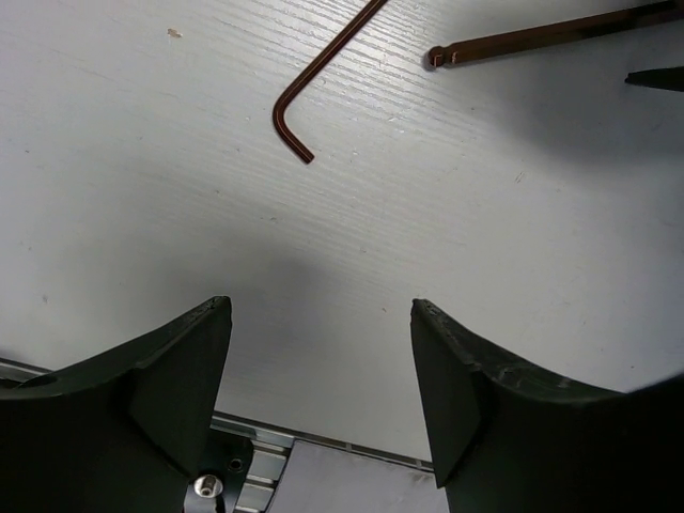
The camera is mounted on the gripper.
Of the surface at [447, 341] and the hex key located at [280, 111], which sits deeper in the scene?
The hex key located at [280, 111].
Please report the distance between the lens and the surface at [186, 30].
20.5 centimetres.
At what distance from the camera does the surface at [204, 461] appear?
27.5 centimetres.
From the camera's point of view, is the surface at [317, 358] more than 10 centimetres away?
Yes.
